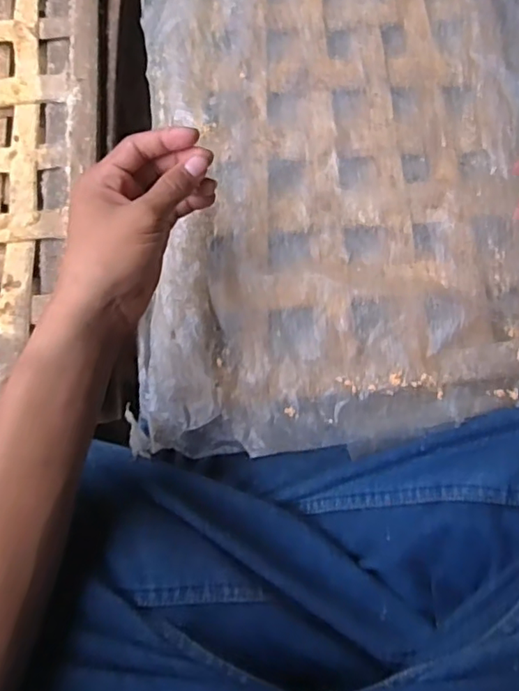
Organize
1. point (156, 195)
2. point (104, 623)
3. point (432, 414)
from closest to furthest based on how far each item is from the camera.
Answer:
point (156, 195)
point (104, 623)
point (432, 414)

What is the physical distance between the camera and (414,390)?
1.495 ft

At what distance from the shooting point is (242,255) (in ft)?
1.582

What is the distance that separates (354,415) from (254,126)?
281 mm

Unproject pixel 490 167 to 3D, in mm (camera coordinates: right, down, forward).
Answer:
(220, -168, 463)

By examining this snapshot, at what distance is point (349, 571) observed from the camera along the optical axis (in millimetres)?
461

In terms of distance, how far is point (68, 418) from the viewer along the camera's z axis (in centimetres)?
34.6

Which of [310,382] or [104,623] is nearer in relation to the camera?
[104,623]

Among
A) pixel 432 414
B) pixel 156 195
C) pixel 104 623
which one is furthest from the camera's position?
pixel 432 414

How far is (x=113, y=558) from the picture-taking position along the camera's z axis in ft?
1.346

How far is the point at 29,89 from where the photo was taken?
0.515 meters

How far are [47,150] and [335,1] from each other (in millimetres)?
333

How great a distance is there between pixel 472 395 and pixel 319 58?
356 millimetres

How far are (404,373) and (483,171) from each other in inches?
8.02

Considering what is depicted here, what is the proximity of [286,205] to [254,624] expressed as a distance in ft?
1.061

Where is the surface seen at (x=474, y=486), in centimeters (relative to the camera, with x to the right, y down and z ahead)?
(15.5, 9.7, 40.1)

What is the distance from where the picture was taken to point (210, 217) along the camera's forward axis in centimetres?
48.1

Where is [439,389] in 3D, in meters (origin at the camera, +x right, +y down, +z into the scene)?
(0.153, 0.034, 0.457)

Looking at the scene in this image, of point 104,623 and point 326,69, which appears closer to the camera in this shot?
point 104,623

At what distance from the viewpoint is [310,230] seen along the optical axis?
1.571 feet

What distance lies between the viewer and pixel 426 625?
0.452 metres

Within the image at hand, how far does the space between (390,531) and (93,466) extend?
8.99 inches
